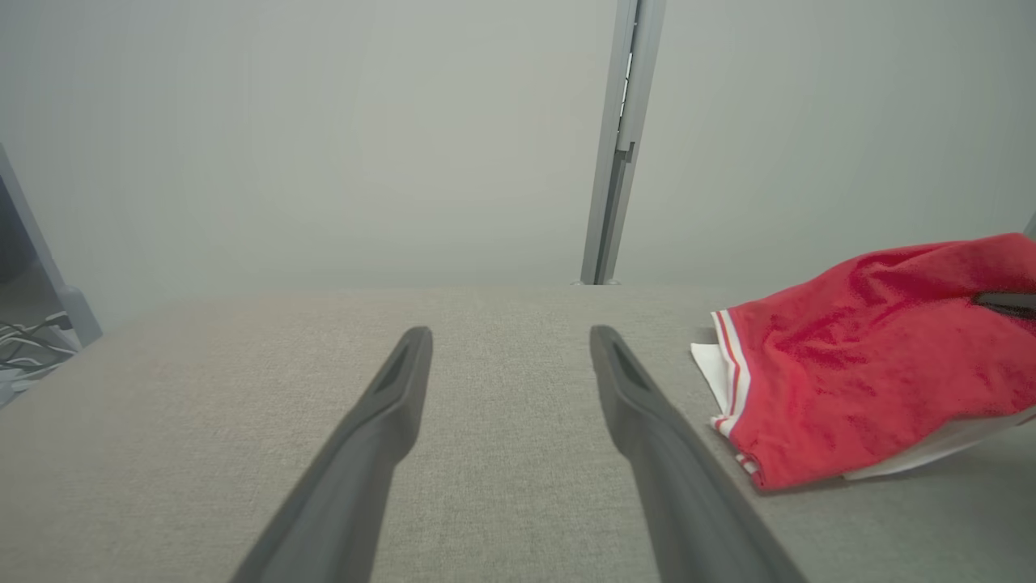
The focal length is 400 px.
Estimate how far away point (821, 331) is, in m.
0.282
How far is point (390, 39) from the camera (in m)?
0.569
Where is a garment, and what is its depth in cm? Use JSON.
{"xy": [873, 356], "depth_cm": 24.5}
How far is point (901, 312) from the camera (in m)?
0.252
